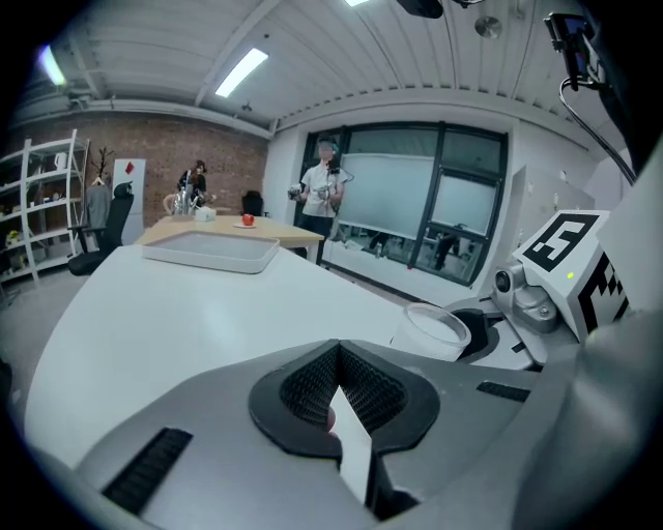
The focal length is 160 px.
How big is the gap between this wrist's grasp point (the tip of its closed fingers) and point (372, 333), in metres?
0.141

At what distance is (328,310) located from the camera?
27.0 cm

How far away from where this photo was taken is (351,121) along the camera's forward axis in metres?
2.158

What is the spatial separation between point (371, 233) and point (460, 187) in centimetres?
148.0

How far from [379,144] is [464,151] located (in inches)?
52.08

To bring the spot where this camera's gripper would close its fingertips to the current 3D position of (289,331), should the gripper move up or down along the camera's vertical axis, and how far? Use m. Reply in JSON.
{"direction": "down", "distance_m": 0.041}

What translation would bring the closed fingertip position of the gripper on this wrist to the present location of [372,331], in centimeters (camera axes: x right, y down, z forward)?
(4.9, 5.5, 12.4)

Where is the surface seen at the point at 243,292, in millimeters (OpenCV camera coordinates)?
(-169, 53, 261)

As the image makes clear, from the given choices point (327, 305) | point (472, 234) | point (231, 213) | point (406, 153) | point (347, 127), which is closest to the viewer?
point (327, 305)

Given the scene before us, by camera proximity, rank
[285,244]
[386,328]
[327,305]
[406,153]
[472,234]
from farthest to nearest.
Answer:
1. [406,153]
2. [472,234]
3. [285,244]
4. [327,305]
5. [386,328]

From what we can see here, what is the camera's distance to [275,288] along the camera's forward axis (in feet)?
0.983

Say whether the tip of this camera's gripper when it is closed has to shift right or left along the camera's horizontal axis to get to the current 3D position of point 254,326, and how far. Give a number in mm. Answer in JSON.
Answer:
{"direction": "left", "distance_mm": 121}

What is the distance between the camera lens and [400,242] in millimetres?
2280

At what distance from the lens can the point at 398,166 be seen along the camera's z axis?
2080 millimetres

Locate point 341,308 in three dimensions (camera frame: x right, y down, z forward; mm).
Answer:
(10, 83, 280)

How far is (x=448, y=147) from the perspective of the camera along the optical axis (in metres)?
1.631

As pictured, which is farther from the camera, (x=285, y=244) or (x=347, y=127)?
(x=347, y=127)

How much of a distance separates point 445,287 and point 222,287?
2330 millimetres

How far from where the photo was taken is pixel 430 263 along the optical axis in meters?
2.043

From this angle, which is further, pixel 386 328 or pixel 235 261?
pixel 235 261

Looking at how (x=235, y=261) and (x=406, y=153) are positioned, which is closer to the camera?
(x=235, y=261)

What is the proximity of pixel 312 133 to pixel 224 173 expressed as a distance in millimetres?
2063

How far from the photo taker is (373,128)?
2.149m

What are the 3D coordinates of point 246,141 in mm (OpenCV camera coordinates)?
(-2010, -2732, 2698)

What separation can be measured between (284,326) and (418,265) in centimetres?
231.2

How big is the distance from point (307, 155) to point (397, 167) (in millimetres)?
1967

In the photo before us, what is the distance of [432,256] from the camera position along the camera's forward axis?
6.604 feet
